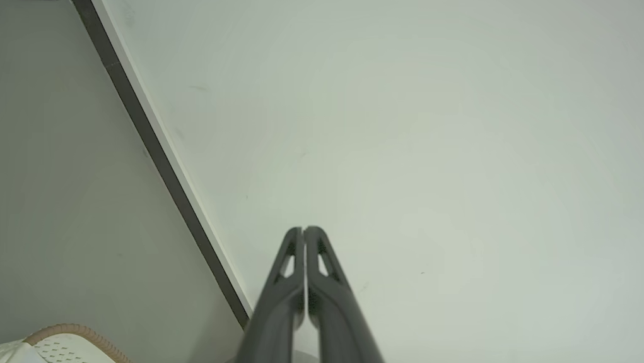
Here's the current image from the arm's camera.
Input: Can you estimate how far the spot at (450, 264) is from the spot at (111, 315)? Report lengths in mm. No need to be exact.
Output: 807 millimeters.
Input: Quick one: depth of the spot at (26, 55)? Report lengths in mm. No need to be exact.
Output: 492 millimeters.
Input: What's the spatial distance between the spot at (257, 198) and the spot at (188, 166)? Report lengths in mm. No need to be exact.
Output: 191 millimeters.
